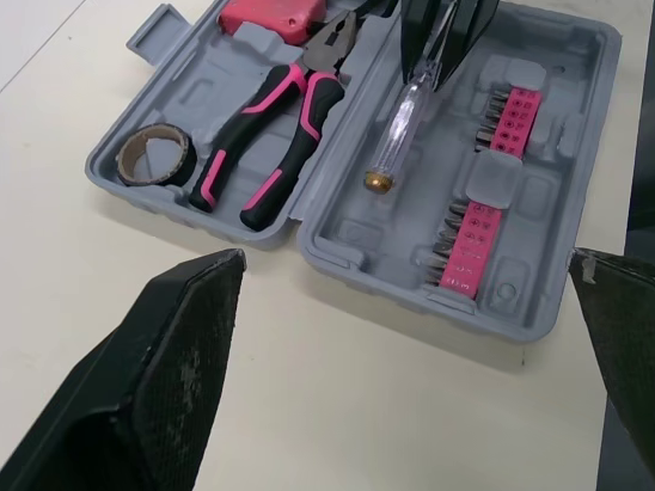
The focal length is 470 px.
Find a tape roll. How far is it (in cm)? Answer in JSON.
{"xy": [135, 145], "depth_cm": 25.5}
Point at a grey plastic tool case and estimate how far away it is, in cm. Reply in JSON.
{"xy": [363, 238], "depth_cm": 22.3}
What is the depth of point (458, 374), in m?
0.201
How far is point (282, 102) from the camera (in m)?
0.264
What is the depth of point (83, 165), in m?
0.264
